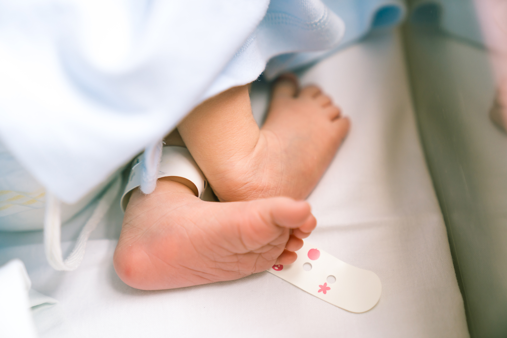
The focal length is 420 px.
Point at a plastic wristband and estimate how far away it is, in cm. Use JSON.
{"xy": [167, 168], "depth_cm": 16.7}
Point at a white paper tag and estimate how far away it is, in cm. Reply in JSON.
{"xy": [331, 279], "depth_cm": 16.5}
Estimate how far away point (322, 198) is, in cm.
19.1
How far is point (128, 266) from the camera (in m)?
0.150
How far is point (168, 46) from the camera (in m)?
0.127
